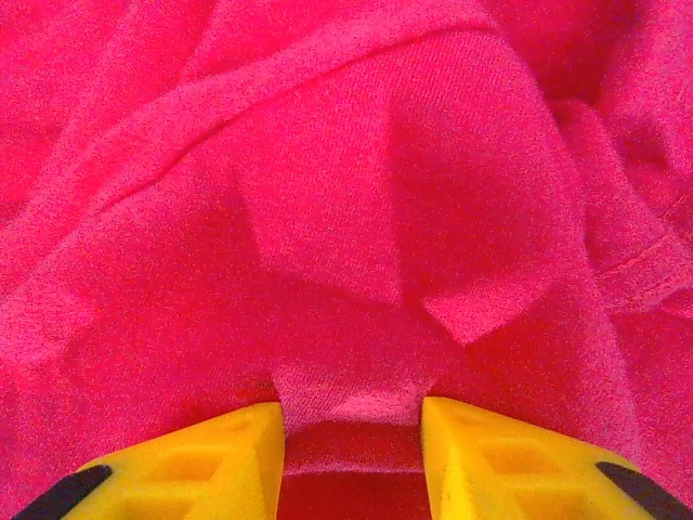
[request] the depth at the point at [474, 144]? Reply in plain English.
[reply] It's about 7.9 cm away.
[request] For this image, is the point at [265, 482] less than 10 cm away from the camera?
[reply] Yes
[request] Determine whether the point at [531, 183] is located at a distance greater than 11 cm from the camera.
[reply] No
